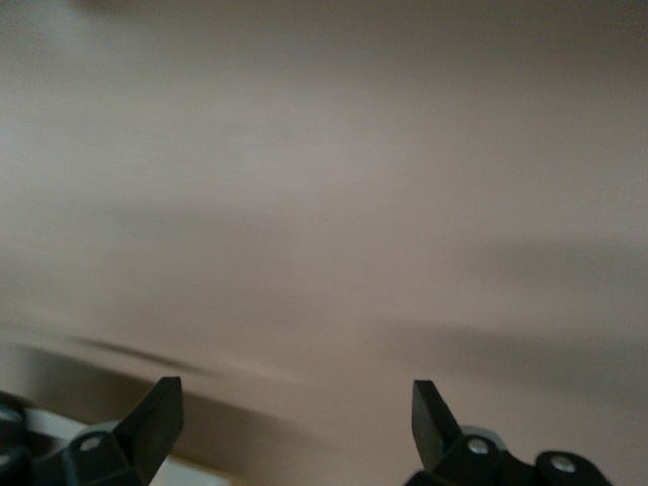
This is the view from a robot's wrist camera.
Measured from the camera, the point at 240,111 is 34.4 cm away.
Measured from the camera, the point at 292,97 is 32.7 cm away.
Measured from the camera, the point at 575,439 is 29.2 cm away.
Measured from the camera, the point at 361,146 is 31.3 cm away.
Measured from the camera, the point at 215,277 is 37.7 cm away.
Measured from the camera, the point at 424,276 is 31.2 cm away.
